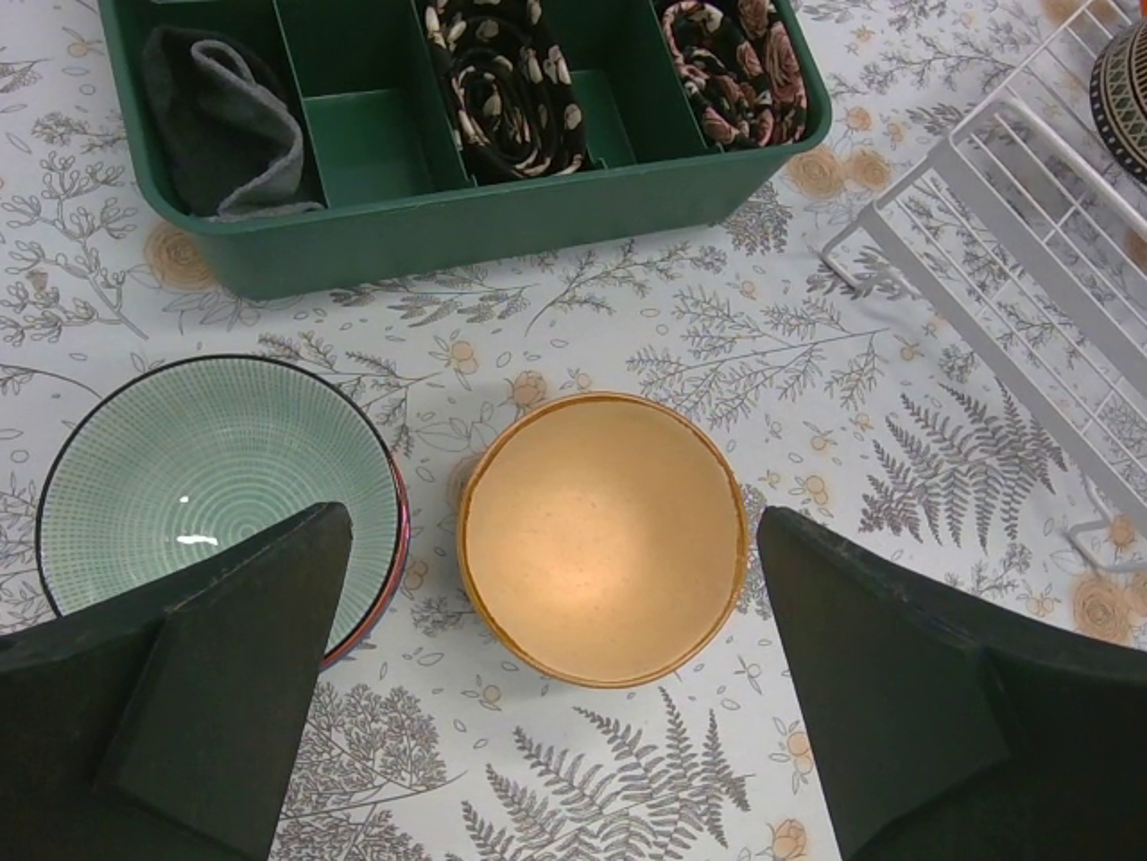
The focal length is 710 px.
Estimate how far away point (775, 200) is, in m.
0.421
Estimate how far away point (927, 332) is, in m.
0.424
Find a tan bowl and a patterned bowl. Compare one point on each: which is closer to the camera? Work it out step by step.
Tan bowl: pixel (603, 521), depth ≈ 31.7 cm
Patterned bowl: pixel (208, 449), depth ≈ 26.2 cm
Depths: 26.2 < 31.7
Closer: patterned bowl
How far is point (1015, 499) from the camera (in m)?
0.410
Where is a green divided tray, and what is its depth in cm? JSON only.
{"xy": [407, 214], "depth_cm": 28.0}
